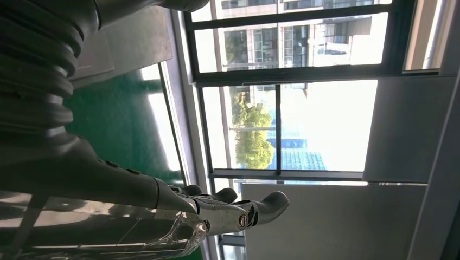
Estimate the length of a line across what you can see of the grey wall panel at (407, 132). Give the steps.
Physical span ~ 70.0 cm
Edge pixels: (400, 181), (416, 77)
Span in pixels = sqrt((416 - 400)**2 + (181 - 77)**2) = 105 px
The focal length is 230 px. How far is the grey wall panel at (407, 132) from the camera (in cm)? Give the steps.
Distance from the camera = focal length * physical span / span in pixels = 230 * 70.0 / 105 = 153.3 cm
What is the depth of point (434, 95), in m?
1.415
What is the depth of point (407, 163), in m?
1.551
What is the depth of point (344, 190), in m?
1.679
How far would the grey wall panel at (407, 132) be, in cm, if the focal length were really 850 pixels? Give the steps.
Distance from the camera = focal length * physical span / span in pixels = 850 * 70.0 / 105 = 566.7 cm
